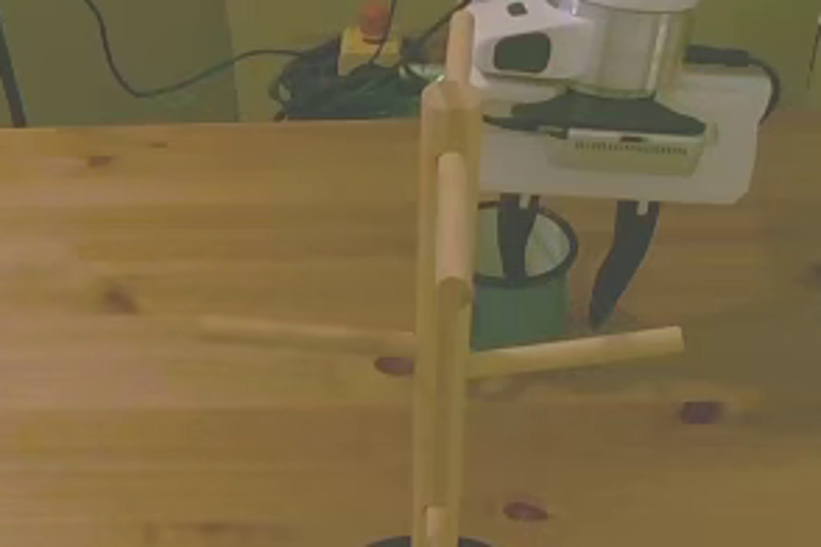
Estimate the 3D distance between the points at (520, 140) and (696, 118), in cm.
10.4
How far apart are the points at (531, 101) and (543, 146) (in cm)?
3.1
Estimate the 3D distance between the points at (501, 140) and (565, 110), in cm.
4.1
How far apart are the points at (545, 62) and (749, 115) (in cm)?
13.3
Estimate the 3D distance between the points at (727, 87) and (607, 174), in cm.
8.4
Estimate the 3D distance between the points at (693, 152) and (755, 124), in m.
0.038
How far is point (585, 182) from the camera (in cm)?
65.8
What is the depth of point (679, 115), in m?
0.641
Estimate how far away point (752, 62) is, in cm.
64.1
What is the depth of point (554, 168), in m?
0.653
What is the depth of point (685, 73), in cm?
64.4
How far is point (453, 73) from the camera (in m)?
0.637
